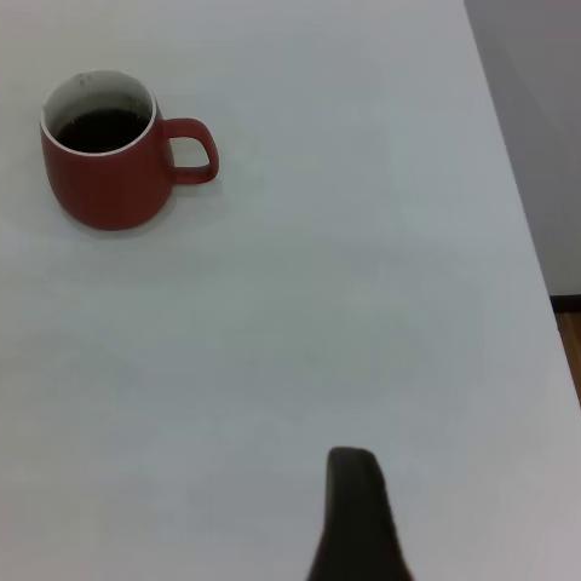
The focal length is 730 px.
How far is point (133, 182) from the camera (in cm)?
52.7
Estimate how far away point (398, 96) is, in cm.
64.5
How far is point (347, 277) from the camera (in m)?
0.554
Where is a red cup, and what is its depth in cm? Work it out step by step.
Position in the image: (105, 157)
Opposite edges: (75, 75), (160, 209)
Apparent size = sqrt((160 - 75)**2 + (209 - 75)**2) = 159 px
Physical size ~ 11.6 cm
Depth = focal length * physical size / apparent size = 730 * 11.6 / 159 = 53.3 cm
